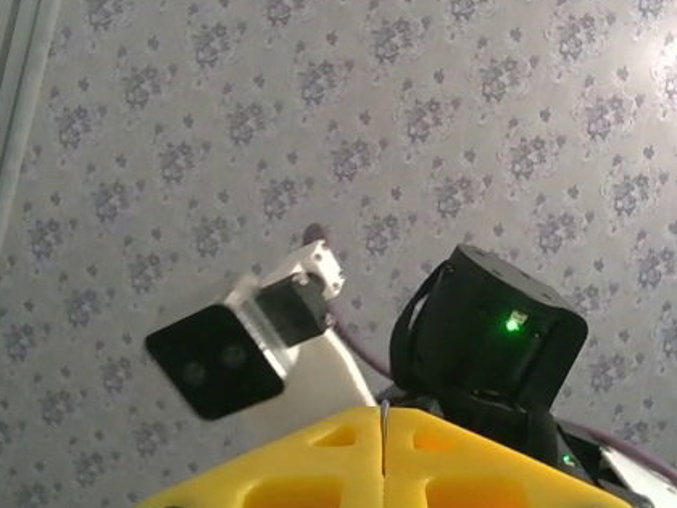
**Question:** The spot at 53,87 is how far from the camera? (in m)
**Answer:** 0.669 meters

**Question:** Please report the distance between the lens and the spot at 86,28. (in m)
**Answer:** 0.650 meters

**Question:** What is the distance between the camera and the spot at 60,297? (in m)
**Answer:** 0.732 meters

